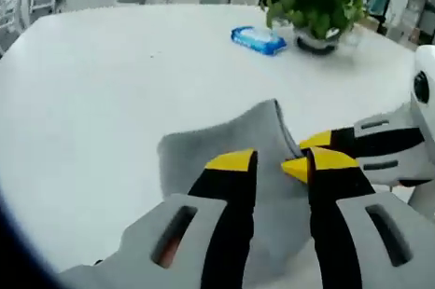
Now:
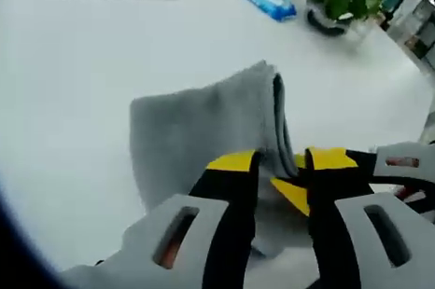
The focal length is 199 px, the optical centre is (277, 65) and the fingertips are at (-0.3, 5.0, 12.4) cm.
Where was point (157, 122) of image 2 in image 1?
[184, 153]
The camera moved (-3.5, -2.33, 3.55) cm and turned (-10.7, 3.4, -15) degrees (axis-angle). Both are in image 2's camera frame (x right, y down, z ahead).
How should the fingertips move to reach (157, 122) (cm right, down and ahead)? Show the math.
In image 1: (184, 153)
Lens distortion: too large to triangulate
Depth by eye ≈ 17.2 cm
Right of the camera ≈ -12.4 cm
Down from the camera ≈ 5.9 cm
Offset = (right, down, depth) - fingertips = (-12.4, 5.9, 17.2) - (-0.3, 5.0, 12.4) = (-12.1, 0.9, 4.8) cm
Between the fingers? no
